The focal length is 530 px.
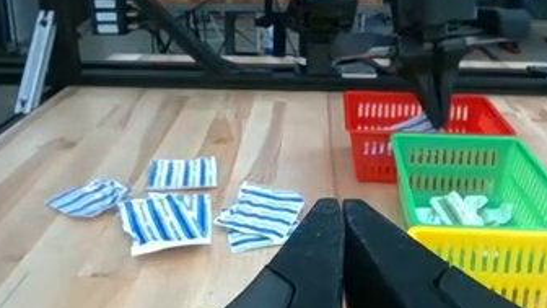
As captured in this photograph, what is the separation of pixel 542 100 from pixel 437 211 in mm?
413

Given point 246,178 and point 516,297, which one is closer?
point 516,297

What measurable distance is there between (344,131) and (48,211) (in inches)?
12.73

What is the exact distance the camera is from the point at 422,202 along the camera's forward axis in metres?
0.451

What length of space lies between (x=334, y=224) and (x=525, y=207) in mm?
373

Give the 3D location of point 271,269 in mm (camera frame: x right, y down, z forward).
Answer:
(0, 16, 76)

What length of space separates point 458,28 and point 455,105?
10.2 centimetres

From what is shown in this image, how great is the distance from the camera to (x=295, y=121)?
64.4 cm

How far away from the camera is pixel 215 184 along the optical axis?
49.7 cm

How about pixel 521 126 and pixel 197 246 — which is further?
pixel 521 126

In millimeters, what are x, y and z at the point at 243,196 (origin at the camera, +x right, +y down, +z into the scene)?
(-25, 36, 465)

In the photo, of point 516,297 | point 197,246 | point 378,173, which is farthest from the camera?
point 378,173

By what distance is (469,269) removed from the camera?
321mm

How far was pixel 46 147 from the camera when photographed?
22.83 inches

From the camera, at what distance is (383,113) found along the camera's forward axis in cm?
56.9

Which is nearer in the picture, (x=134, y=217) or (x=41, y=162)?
(x=134, y=217)

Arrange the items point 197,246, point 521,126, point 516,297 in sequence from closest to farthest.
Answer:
point 516,297, point 197,246, point 521,126

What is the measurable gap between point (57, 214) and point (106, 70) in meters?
0.385

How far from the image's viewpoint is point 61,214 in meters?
0.452

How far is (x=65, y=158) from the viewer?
55.3cm

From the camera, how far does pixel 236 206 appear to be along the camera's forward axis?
1.478 feet

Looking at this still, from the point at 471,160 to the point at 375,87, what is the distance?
308 mm

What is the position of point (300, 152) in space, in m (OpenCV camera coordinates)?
(0.029, -0.002, 0.564)
